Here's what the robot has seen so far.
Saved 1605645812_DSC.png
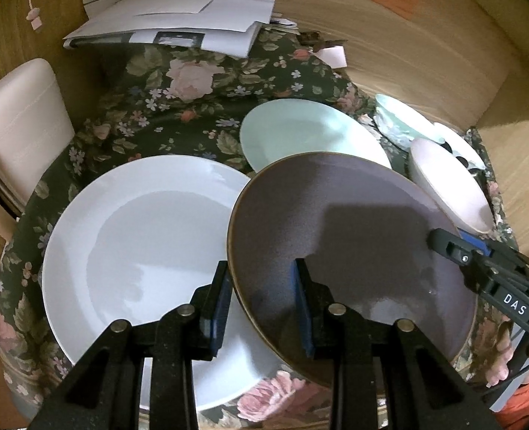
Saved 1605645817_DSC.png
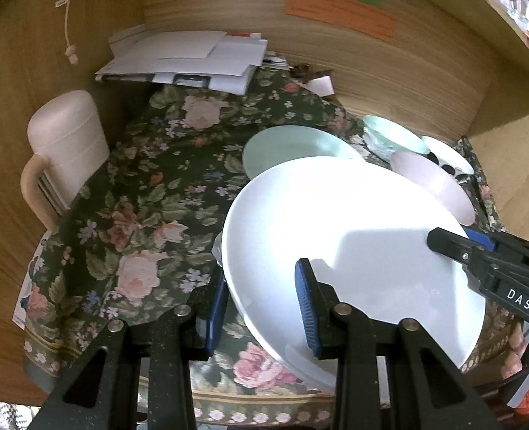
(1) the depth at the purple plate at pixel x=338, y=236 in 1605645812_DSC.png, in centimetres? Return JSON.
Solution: {"value_cm": 15.1}
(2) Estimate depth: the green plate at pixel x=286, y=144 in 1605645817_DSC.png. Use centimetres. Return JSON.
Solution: {"value_cm": 34.0}
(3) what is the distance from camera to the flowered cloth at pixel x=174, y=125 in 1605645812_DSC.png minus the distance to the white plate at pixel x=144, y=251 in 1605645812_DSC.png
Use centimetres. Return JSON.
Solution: {"value_cm": 8.0}
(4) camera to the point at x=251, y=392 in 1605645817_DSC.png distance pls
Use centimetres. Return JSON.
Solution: {"value_cm": 14.7}
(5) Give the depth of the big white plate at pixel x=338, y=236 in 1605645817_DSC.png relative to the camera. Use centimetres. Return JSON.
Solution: {"value_cm": 15.2}
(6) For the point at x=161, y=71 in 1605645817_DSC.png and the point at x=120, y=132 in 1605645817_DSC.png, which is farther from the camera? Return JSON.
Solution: {"value": "point at x=120, y=132 in 1605645817_DSC.png"}
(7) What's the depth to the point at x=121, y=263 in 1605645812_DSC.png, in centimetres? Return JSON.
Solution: {"value_cm": 14.5}
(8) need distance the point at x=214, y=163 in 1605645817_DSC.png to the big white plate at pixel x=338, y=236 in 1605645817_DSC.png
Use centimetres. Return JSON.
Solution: {"value_cm": 20.3}
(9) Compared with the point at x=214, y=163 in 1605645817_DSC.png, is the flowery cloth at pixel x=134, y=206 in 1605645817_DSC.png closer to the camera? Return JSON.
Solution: {"value": true}
